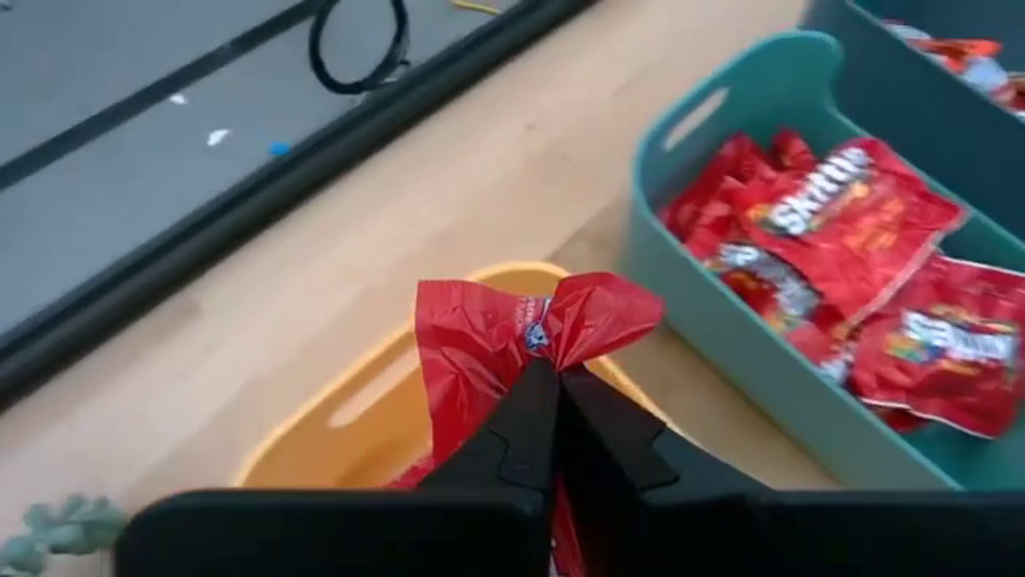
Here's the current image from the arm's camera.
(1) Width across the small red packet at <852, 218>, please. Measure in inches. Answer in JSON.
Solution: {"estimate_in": 2.3}
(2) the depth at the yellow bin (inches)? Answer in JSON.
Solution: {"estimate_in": 7.6}
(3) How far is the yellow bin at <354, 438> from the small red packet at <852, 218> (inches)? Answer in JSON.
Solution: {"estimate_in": 8.7}
